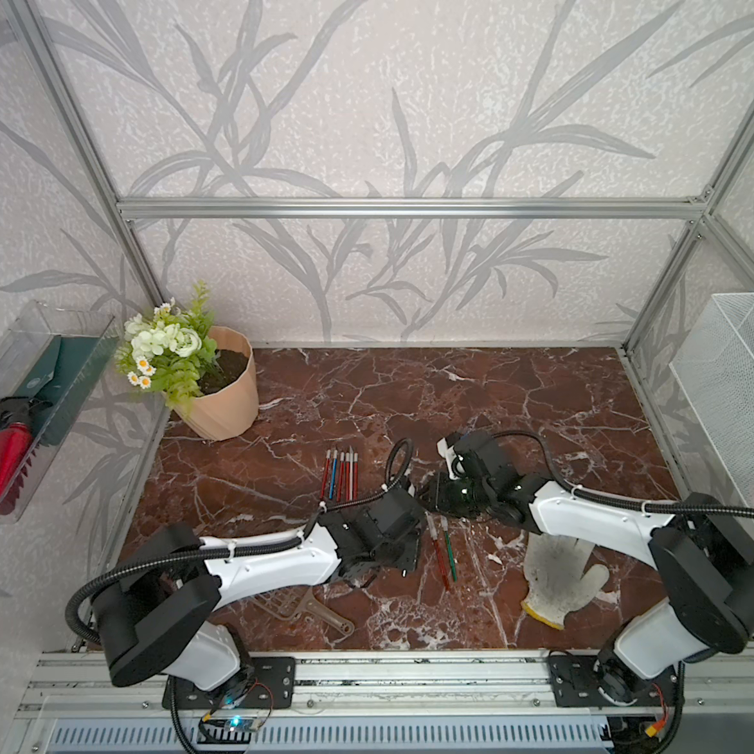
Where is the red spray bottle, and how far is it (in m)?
(5, 439), 0.617 m
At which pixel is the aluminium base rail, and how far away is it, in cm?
(49, 685), 76.3 cm
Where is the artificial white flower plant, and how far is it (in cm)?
(168, 347), 80.6 cm
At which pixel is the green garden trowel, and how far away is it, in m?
(69, 369), 0.747 m
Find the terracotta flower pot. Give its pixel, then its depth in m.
(228, 402), 0.909 m
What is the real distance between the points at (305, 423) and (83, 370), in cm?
48.1
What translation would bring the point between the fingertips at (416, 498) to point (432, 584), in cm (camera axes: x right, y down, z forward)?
2.7, 14.8, -3.0
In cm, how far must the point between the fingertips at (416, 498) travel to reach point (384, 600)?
18.6
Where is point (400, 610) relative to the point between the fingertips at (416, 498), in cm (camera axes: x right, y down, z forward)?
-3.3, 18.2, -5.8
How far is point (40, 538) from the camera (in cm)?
78.4
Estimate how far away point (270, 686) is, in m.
0.74
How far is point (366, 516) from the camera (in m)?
0.67
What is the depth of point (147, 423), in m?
1.12
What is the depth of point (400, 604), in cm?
83.2
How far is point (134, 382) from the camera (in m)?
0.76
